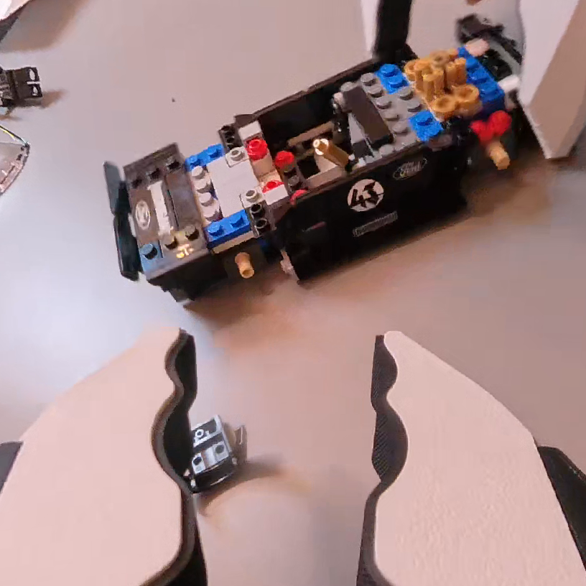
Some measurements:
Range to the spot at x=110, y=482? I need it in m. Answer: 0.080 m.
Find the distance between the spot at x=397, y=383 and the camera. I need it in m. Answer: 0.106 m.
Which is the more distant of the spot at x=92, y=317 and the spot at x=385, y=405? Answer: The spot at x=92, y=317.
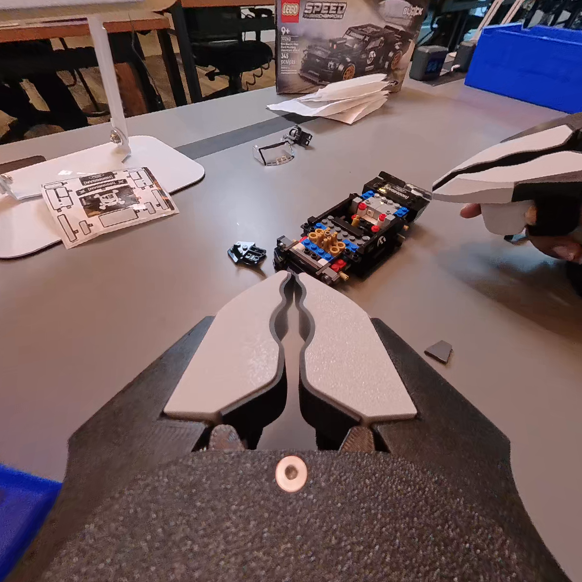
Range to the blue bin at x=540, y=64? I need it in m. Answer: 0.536 m.
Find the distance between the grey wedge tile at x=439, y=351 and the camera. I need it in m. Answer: 0.185 m.
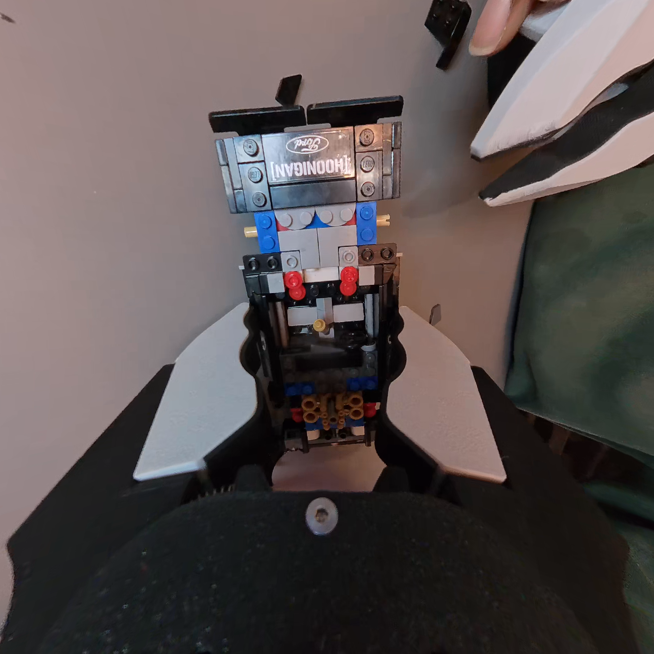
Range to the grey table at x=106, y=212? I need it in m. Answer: 0.102 m.
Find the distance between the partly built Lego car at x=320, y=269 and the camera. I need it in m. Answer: 0.117 m.
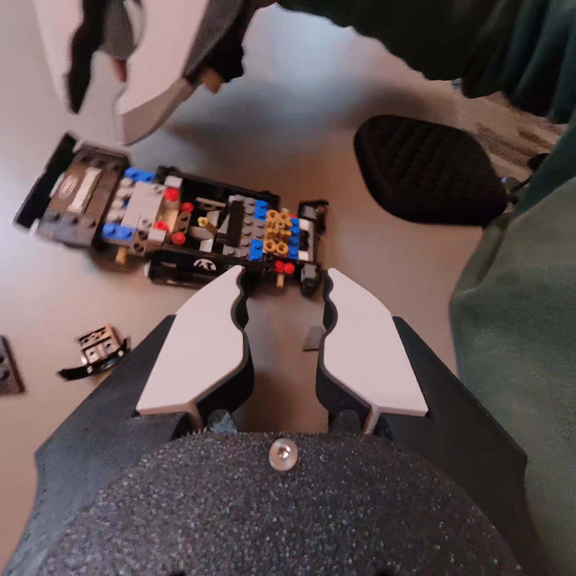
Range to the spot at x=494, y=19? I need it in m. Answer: 0.206 m.
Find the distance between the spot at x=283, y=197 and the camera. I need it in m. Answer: 0.205 m.
